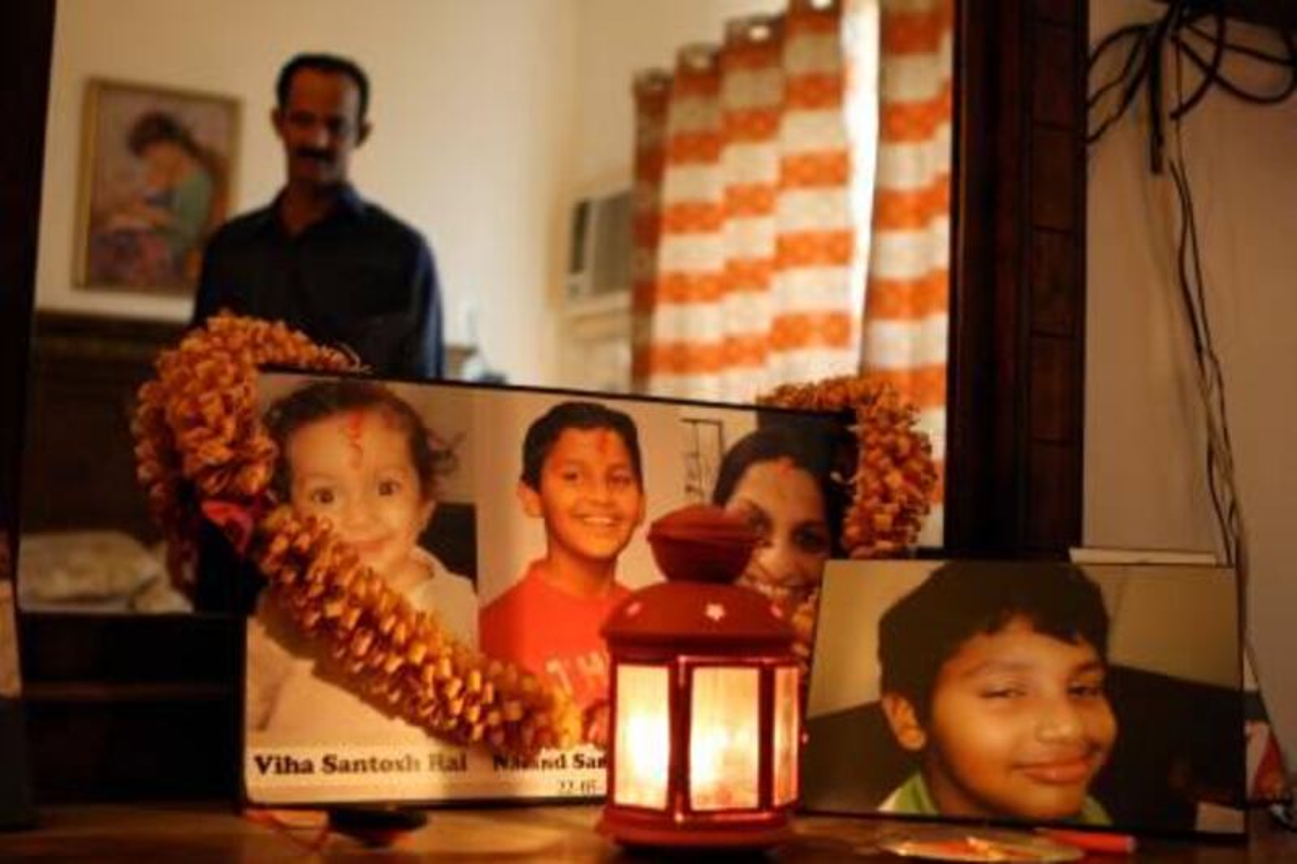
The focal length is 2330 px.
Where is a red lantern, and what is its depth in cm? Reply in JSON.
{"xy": [701, 697], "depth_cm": 133.6}
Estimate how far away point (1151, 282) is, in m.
1.818
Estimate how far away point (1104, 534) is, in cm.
177.9
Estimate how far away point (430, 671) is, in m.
1.457
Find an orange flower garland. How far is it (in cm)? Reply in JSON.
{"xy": [308, 551], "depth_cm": 143.8}
